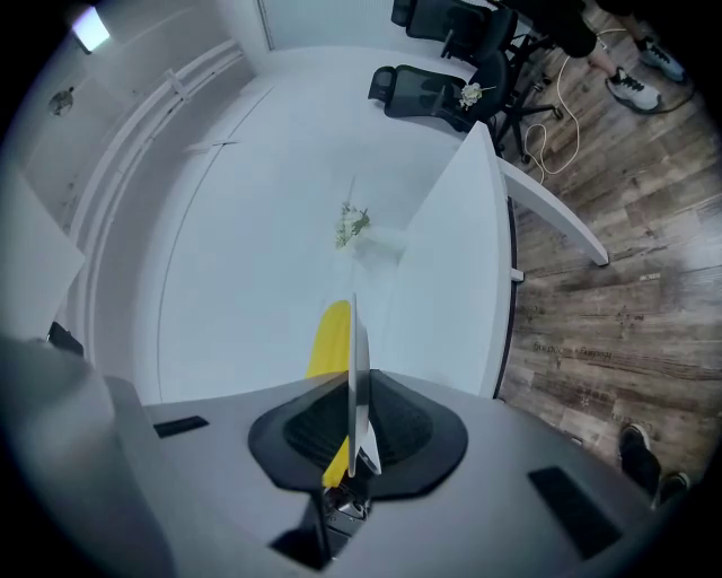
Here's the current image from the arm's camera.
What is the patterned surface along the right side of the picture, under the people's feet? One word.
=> Floor
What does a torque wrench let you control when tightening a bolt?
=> How much torque is applied
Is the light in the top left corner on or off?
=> The light is on.
Could you figure out which of the spot at <313, 276> and the point at <353, 362> is farther away?
=> The spot at <313, 276> is the farther one.
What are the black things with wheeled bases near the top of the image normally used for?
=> Sitting at a desk
